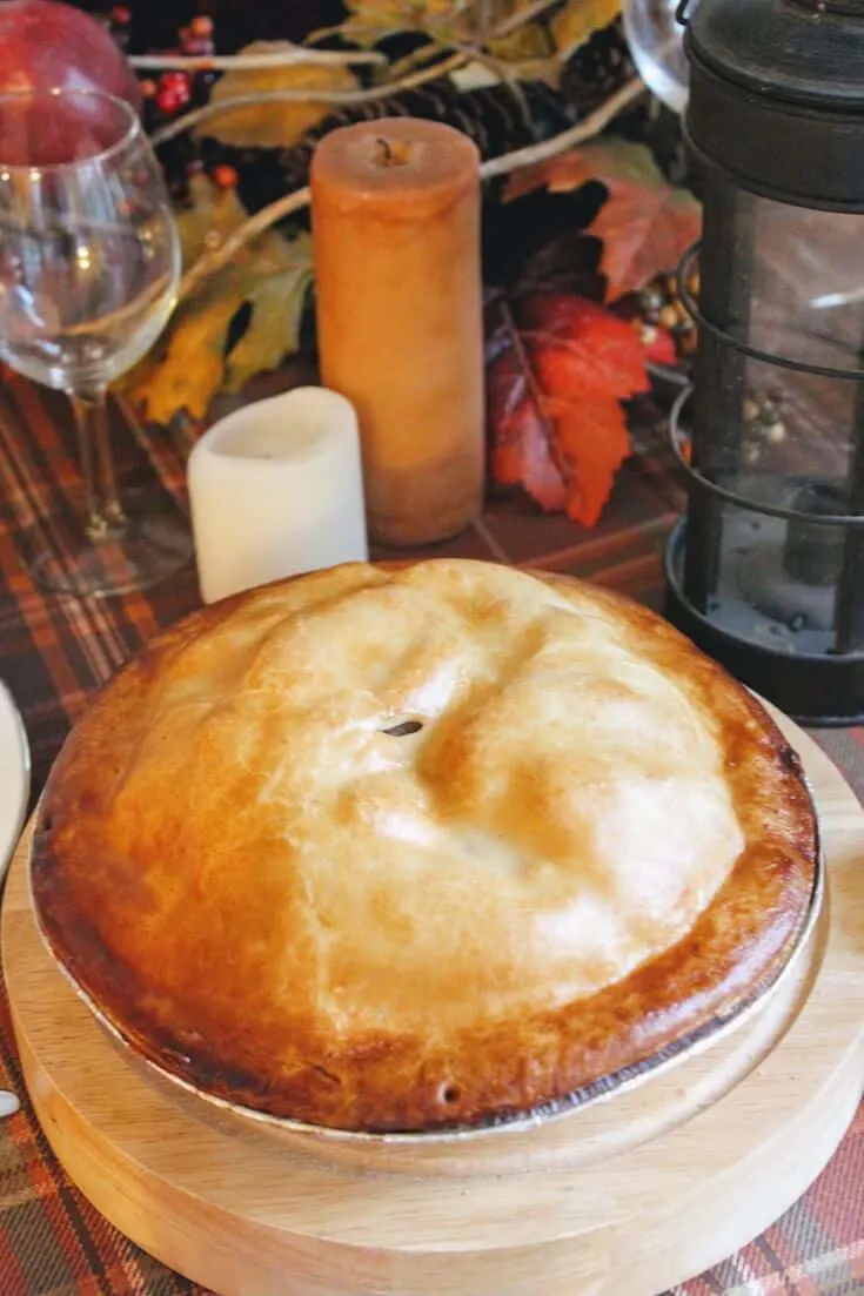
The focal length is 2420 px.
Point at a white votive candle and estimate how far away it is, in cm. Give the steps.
Pixel: (276, 491)
Opposite edges: (209, 601), (336, 393)
Span in the image = √((336 − 209)² + (601 − 393)²) = 244 px
Real span ≈ 8.7 cm
Depth = focal length × real span ÷ span in the image = 2420 × 8.7 ÷ 244 = 86.3 cm
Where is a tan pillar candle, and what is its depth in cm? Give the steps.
Pixel: (404, 316)
Opposite edges: (386, 118), (424, 542)
Span in the image = √((424 − 386)² + (542 − 118)²) = 426 px
Real span ≈ 15.7 cm
Depth = focal length × real span ÷ span in the image = 2420 × 15.7 ÷ 426 = 89.2 cm
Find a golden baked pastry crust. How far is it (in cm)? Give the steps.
Pixel: (421, 846)
Opposite edges: (32, 866), (810, 827)
Span in the image = √((810 − 32)² + (866 − 827)²) = 779 px
Real span ≈ 22.2 cm
Depth = focal length × real span ÷ span in the image = 2420 × 22.2 ÷ 779 = 69.0 cm
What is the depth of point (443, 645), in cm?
73.6
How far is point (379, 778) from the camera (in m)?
0.69
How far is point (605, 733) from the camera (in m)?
0.70
